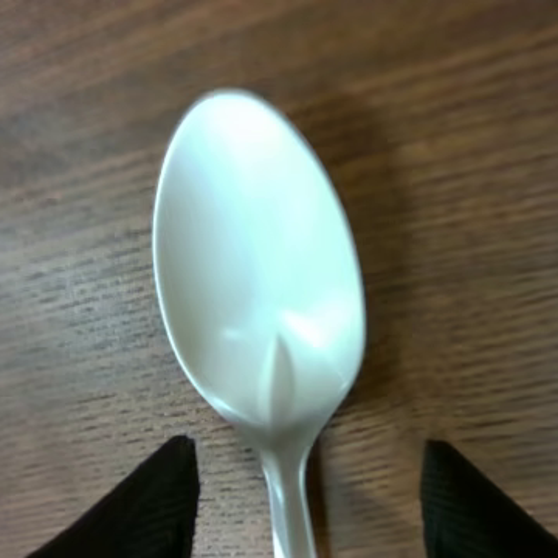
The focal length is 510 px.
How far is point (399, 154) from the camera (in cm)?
9.1
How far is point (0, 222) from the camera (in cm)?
10.8
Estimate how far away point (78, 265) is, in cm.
10.6
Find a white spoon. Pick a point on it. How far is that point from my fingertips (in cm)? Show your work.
Where the fingertips would meet: at (307, 462), depth: about 9.5 cm
White spoon: at (256, 261), depth: about 8.8 cm
Ahead = object depth - fingertip depth = 8.8 - 9.5 = -0.7 cm
Right of the fingertips: about -0.9 cm
Down from the fingertips: about -3.8 cm
Distance = sqrt(ahead^2 + right^2 + down^2) = sqrt((-0.7)^2 + (-0.9)^2 + (-3.8)^2) = 4.0 cm
